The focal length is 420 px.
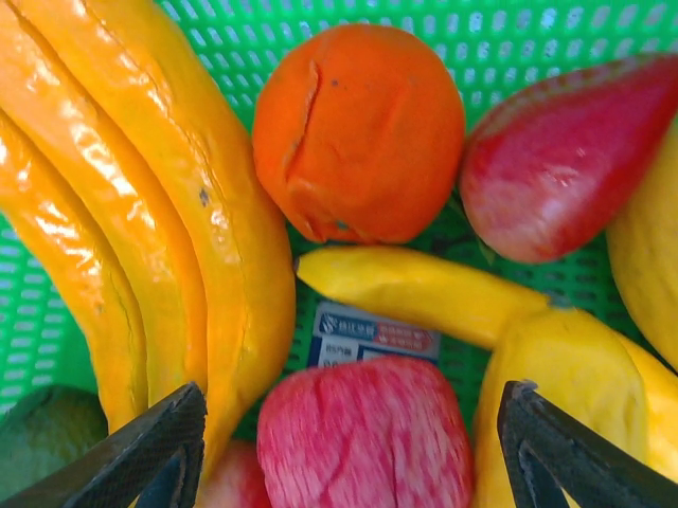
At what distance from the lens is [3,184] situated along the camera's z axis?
0.152 metres

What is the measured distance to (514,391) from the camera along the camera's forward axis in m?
0.086

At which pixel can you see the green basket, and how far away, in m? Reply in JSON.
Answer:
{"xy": [503, 42], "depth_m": 0.137}

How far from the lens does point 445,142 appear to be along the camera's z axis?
0.126 m

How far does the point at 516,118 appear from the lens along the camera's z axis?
12.7 centimetres

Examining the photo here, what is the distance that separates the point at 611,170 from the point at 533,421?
7.8cm

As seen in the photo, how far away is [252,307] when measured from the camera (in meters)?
0.155

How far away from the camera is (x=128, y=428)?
71 mm

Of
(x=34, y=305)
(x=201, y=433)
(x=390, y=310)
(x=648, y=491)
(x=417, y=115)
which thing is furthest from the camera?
(x=34, y=305)

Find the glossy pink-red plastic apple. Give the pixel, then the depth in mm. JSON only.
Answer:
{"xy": [366, 423], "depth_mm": 111}

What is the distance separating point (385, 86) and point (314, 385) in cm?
9.0

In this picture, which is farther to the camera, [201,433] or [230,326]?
[230,326]

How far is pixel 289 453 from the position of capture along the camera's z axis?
117mm

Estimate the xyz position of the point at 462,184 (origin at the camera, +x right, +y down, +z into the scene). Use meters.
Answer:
(0.039, -0.023, 0.136)

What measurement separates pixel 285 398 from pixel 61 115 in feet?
0.395

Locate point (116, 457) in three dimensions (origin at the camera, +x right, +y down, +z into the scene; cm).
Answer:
(-3.4, 3.1, 6.2)

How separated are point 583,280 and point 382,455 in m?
0.108

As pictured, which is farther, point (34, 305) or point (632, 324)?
point (34, 305)

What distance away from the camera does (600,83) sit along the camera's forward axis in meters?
0.120
